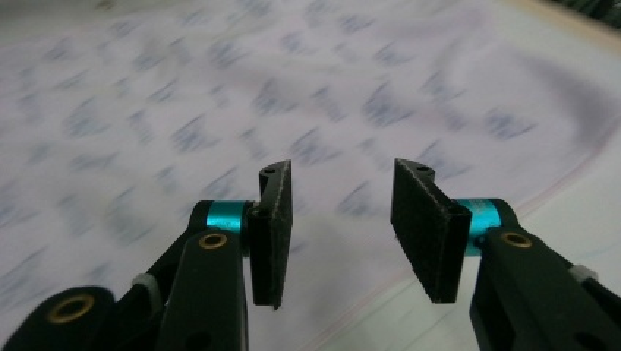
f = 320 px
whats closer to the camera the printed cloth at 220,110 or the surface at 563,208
surface at 563,208

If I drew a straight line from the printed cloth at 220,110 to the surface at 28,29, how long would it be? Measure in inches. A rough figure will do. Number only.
9

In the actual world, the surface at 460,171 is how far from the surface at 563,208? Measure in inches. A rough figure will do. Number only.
2

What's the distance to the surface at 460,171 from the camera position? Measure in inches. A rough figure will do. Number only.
7

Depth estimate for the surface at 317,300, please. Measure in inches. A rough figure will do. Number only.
6

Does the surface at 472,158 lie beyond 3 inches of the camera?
yes

